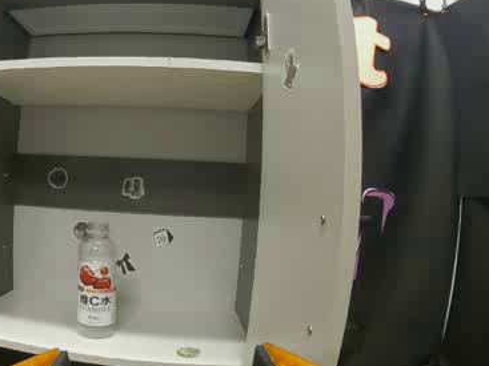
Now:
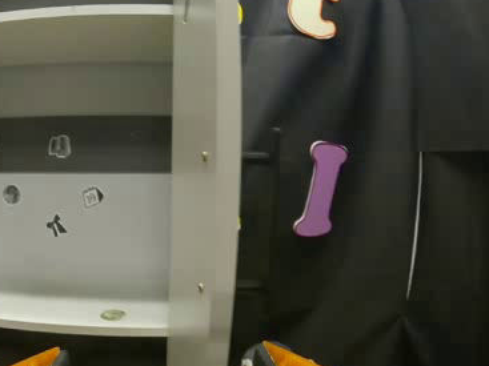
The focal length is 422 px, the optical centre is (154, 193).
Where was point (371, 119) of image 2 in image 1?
[417, 165]
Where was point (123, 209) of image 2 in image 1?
[191, 251]
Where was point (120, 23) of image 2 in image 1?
[212, 75]
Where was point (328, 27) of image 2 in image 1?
[380, 76]
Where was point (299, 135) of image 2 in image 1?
hidden
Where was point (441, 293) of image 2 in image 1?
[475, 333]
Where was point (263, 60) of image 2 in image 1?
hidden
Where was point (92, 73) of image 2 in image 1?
[167, 118]
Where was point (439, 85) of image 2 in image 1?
[479, 132]
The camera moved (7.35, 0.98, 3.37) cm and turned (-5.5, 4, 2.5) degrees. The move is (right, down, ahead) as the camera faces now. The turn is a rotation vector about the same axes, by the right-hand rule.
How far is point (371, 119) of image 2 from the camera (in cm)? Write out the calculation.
Match in image 1: (417, 165)
Lens distortion: too large to triangulate
Estimated depth ≈ 109.1 cm
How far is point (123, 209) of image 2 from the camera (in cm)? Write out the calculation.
Match in image 1: (191, 251)
Lens distortion: too large to triangulate
Estimated depth ≈ 75.8 cm
